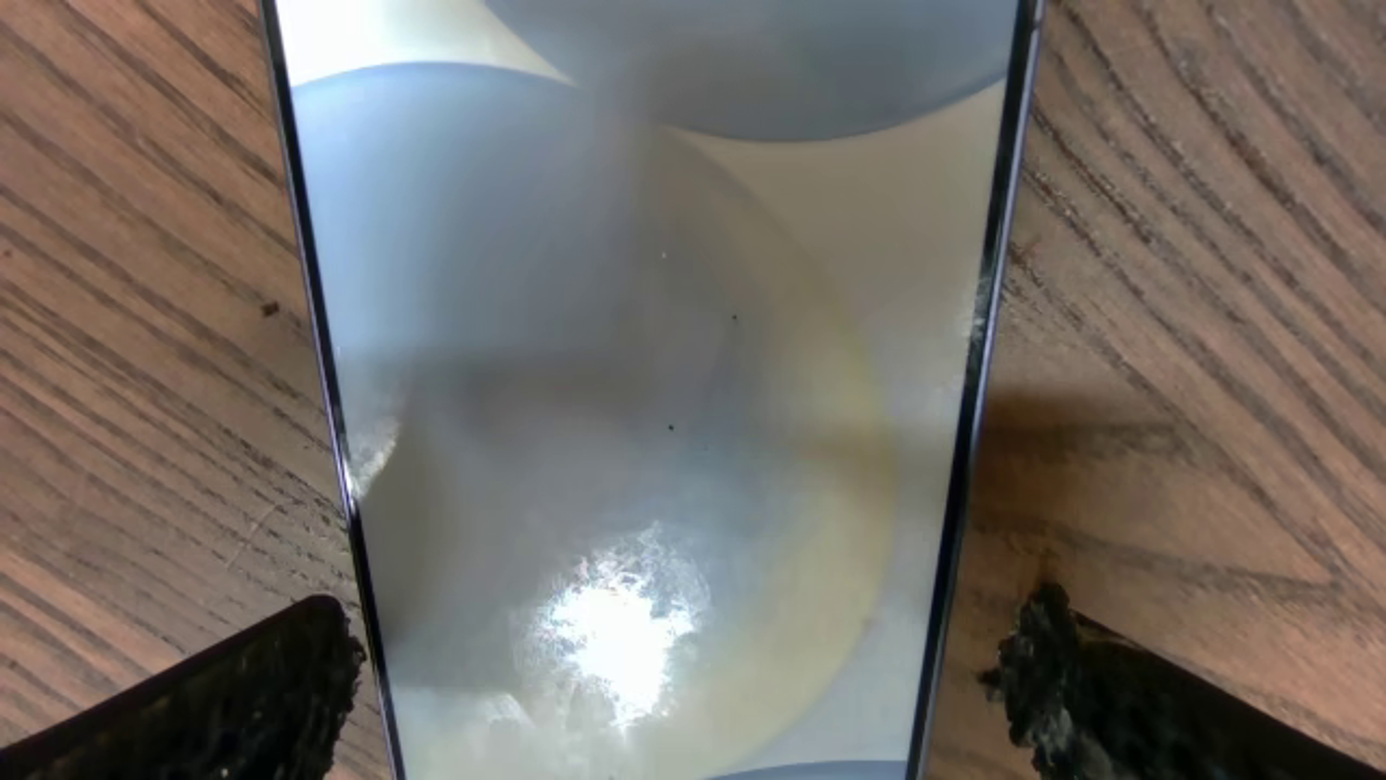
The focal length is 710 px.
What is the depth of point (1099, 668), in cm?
8.0
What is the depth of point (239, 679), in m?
0.07
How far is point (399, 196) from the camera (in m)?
0.07
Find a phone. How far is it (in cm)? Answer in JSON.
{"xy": [652, 202], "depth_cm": 7.3}
